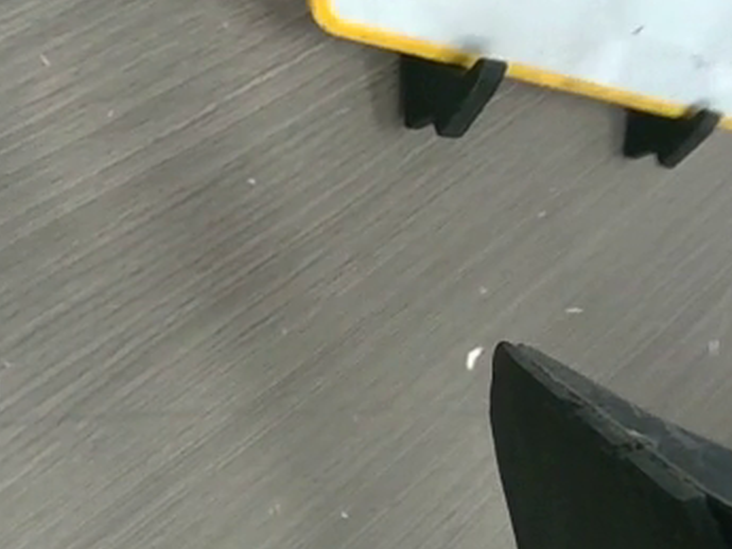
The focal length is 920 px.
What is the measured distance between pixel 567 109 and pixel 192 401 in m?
0.207

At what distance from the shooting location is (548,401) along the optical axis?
0.126m

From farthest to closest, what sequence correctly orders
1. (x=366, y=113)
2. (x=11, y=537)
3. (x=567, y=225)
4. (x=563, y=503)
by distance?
(x=567, y=225) > (x=366, y=113) > (x=11, y=537) > (x=563, y=503)

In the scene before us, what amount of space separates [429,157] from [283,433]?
115 mm

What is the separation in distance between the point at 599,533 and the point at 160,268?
19.4 cm

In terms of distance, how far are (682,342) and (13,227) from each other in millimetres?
350

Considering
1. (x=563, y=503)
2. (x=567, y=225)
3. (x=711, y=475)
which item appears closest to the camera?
(x=711, y=475)

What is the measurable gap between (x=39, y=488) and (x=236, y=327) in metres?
0.080

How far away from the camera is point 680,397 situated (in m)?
0.486

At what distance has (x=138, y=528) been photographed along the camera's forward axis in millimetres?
284

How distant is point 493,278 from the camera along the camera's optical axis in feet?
1.245

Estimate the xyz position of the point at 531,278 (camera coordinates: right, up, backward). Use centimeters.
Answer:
(6.8, -0.1, -39.6)

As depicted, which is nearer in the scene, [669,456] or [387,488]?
[669,456]

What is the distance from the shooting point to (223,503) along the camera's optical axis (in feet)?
1.001

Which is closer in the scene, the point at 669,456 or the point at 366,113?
the point at 669,456

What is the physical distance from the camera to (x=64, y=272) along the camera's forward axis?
25.6 centimetres

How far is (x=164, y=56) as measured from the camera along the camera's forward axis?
0.878 ft

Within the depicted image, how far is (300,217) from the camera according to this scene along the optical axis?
310 mm

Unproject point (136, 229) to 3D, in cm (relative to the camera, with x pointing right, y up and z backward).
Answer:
(-6.9, 1.3, -27.0)

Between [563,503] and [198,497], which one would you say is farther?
[198,497]

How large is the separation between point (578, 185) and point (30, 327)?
0.249 m

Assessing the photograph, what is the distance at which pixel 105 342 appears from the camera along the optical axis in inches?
10.54

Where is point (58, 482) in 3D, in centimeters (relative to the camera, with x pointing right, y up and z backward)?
(-9.1, -6.1, -26.3)
